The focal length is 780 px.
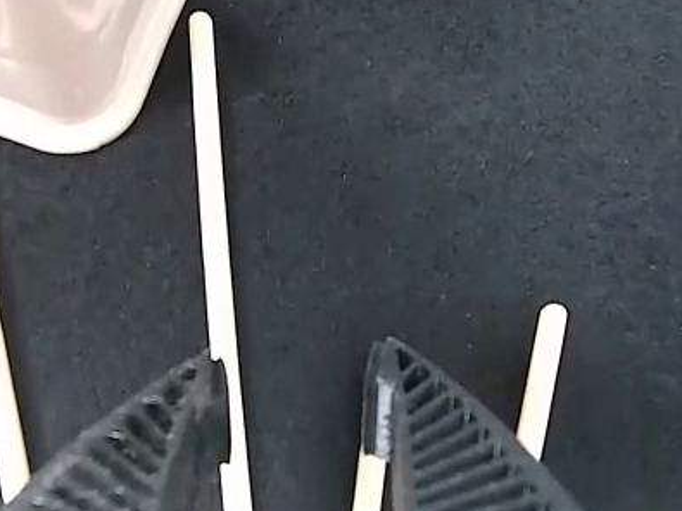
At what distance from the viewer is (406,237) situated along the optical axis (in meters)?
0.188

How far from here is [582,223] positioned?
195 mm

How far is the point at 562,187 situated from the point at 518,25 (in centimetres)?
4.5

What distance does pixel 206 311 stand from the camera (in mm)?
176

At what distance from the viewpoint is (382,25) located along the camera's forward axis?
0.204m

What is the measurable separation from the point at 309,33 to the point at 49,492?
0.459 ft

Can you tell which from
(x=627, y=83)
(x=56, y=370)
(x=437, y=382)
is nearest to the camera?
(x=437, y=382)

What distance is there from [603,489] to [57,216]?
138 millimetres

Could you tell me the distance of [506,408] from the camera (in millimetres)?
180

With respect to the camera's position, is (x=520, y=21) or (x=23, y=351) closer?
(x=23, y=351)

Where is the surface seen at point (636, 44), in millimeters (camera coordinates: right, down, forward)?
(76, -55, 211)

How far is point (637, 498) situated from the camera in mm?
178

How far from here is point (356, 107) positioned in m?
0.197

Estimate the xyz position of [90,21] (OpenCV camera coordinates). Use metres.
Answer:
(-0.050, -0.046, 0.154)

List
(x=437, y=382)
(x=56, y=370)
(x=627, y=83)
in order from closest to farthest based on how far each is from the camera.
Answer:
1. (x=437, y=382)
2. (x=56, y=370)
3. (x=627, y=83)

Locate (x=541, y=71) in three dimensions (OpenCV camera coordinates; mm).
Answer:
(51, -47, 206)

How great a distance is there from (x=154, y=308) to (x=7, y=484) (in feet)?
0.157

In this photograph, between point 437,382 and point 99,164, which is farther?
point 99,164

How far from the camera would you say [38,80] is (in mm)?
159

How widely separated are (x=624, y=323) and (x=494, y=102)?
6.2 cm

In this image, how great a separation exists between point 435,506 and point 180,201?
0.107 meters

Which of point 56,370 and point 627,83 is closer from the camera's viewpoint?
point 56,370

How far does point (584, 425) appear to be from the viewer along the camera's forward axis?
7.13 inches
